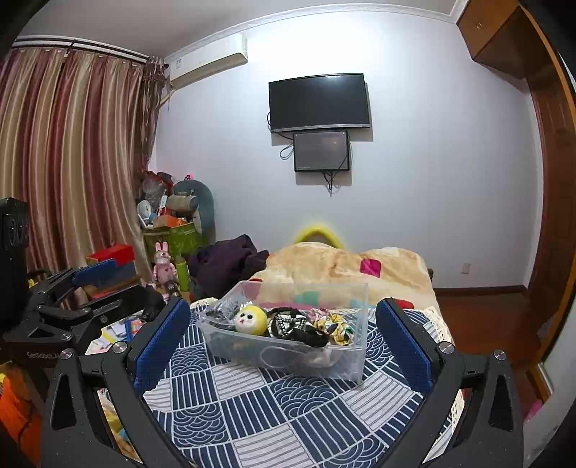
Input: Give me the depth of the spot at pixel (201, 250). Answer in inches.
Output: About 42.1 inches from the camera.
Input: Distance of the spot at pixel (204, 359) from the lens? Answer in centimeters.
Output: I'd say 33.0 centimeters.
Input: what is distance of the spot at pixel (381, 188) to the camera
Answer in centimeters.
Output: Around 146.4 centimeters.
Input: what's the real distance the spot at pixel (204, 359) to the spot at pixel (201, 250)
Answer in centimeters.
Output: ~80.1 centimeters
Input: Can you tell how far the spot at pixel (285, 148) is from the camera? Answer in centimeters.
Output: Roughly 161.2 centimeters from the viewpoint.
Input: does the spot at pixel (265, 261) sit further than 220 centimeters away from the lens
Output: nope
